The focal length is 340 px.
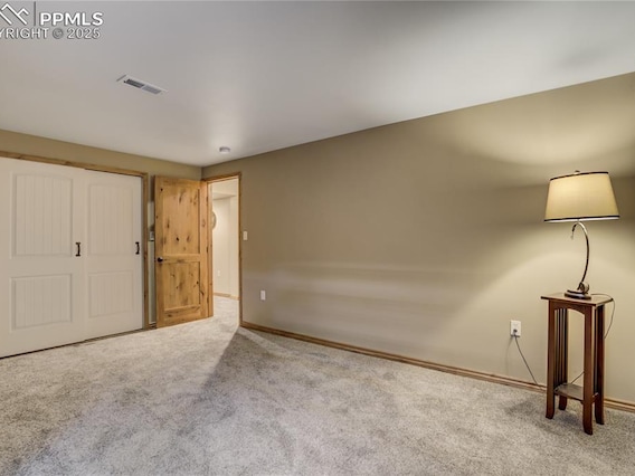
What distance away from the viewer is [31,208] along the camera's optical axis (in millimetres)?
3590

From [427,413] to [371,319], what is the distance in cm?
126

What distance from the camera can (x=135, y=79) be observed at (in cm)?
235

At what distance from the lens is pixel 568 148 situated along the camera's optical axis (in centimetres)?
246

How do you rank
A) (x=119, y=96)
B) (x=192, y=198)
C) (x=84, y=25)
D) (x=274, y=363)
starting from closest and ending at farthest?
(x=84, y=25) < (x=119, y=96) < (x=274, y=363) < (x=192, y=198)

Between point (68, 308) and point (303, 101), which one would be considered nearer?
point (303, 101)

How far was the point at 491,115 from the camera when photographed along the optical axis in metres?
2.76

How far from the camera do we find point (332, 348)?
363 centimetres

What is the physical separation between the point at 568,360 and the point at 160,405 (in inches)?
114

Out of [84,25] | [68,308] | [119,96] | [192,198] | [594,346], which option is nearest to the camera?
[84,25]

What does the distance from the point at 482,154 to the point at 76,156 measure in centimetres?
424

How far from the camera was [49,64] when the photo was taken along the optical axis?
2.15 meters

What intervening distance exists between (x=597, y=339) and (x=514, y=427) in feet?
2.52

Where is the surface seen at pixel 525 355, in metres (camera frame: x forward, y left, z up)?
(2.60, -1.60, -0.90)

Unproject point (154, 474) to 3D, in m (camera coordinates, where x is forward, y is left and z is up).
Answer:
(1.67, 0.79, -1.15)

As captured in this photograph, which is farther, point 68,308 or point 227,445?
point 68,308

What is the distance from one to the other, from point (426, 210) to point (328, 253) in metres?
1.18

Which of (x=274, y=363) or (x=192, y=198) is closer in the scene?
(x=274, y=363)

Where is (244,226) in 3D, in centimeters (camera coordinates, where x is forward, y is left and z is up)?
(462, 98, 16)

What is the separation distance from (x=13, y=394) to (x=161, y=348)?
4.09 feet

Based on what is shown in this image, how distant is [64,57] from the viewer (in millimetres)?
2071

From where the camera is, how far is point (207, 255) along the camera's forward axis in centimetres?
512

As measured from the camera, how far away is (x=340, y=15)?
1707 millimetres
